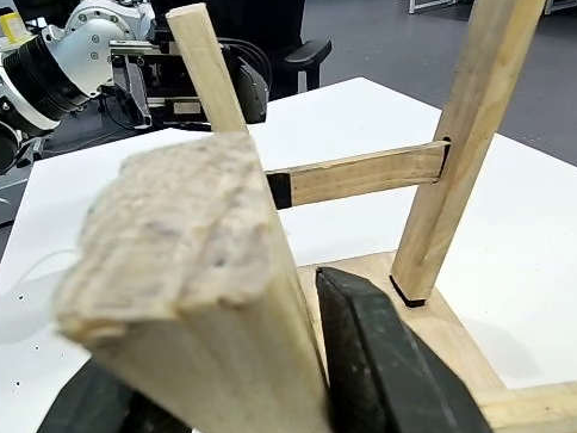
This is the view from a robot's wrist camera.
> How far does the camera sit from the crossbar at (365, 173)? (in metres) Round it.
0.21
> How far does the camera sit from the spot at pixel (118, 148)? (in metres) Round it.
0.68
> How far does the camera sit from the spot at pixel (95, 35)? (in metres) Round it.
0.31
